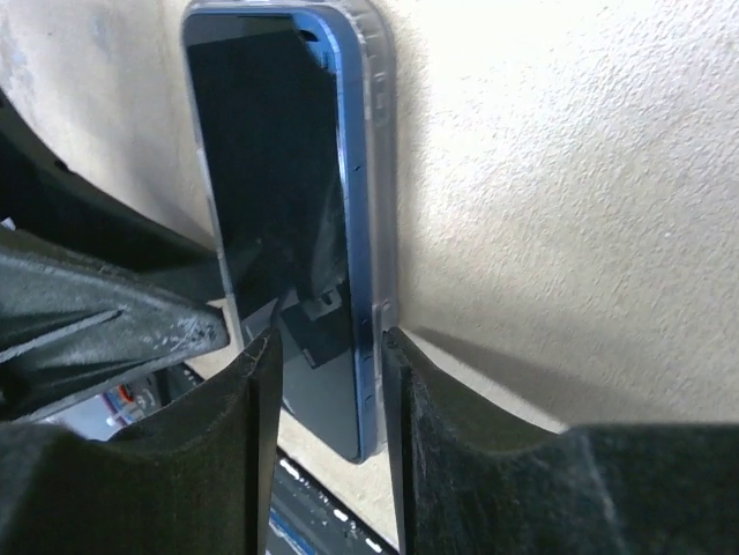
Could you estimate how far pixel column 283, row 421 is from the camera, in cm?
It's 24.4 centimeters away.
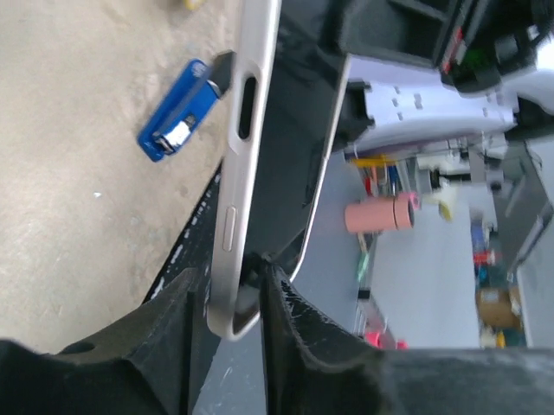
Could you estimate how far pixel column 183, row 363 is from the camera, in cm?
It's 9.2 centimeters away.
